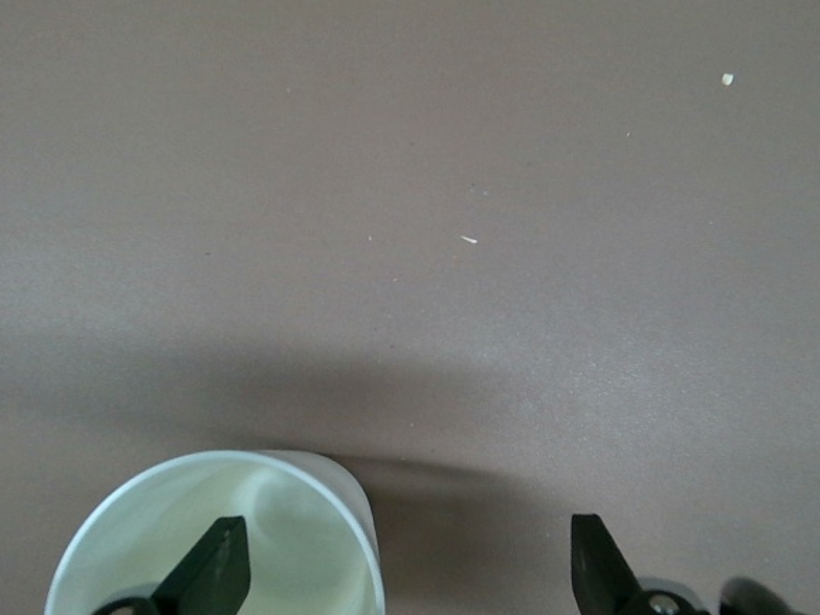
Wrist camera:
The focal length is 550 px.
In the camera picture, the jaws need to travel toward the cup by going down.
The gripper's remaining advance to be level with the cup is 3.0 centimeters.
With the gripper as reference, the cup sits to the left.
